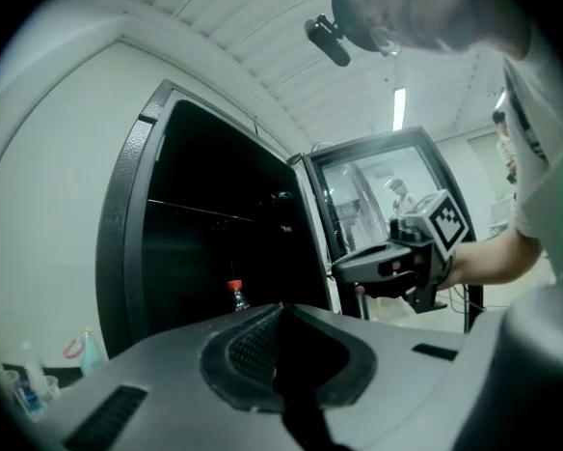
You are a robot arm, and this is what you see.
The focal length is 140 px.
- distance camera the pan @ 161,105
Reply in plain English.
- There isn't a pan in this view.
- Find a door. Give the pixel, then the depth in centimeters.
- 332,229, 35 cm
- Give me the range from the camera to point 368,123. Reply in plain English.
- 249 cm or so.
